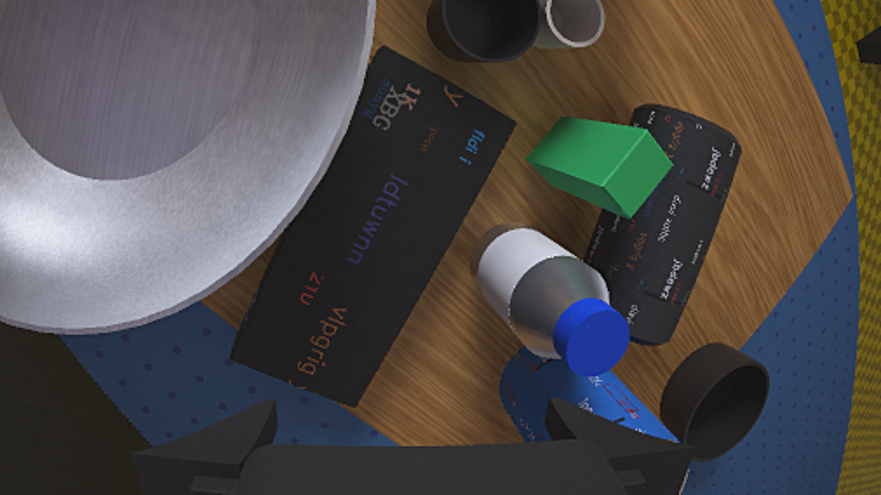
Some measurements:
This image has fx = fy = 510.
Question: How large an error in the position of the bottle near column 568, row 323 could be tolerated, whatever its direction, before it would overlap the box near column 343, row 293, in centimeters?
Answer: 2.3

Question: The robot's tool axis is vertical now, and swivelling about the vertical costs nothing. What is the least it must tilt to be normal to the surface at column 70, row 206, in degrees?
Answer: 33

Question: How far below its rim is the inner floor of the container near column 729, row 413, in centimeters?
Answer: 3.5

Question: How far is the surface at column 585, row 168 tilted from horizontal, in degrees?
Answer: 90

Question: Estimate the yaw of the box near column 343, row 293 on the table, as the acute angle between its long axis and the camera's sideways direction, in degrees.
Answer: 60

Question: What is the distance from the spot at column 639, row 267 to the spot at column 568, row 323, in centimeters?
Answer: 7.5

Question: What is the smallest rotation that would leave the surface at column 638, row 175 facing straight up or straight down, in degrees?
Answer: 0

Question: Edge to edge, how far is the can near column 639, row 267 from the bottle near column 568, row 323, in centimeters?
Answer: 0.8

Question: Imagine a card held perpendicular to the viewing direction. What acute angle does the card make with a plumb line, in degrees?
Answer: 68

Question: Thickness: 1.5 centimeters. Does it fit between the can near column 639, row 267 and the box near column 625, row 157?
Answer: no

